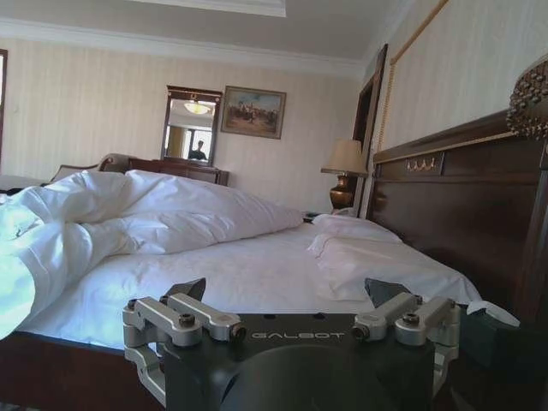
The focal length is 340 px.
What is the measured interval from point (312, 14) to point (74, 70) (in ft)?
10.944

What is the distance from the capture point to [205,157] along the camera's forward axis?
4448 mm

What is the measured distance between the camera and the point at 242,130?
4.405 meters

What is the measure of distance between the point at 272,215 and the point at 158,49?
370.8 centimetres

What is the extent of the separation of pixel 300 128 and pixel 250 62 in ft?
3.530

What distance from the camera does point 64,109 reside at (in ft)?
14.978

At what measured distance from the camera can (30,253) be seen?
78.7cm

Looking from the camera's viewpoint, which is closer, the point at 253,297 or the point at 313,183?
the point at 253,297

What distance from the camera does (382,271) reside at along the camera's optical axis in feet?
3.112

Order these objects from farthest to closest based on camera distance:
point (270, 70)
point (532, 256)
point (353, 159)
1. point (270, 70)
2. point (353, 159)
3. point (532, 256)

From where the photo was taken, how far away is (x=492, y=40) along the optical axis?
1.248 meters

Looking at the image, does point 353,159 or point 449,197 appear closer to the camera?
point 449,197

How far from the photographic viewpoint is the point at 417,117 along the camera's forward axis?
1958 mm

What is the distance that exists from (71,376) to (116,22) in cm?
437.7

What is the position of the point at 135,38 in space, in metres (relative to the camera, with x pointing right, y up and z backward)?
(-1.756, 2.251, -4.401)

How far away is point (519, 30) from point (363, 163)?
1.930 m

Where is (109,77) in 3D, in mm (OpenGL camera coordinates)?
(-2145, 1759, -4483)

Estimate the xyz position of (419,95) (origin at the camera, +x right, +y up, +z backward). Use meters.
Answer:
(0.900, 0.673, -1.986)

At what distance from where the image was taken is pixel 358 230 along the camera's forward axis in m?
1.798

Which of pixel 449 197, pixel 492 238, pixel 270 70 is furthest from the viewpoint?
pixel 270 70

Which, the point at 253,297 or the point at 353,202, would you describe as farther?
the point at 353,202

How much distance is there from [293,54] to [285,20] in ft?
2.876

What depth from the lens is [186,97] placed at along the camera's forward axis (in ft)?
14.367
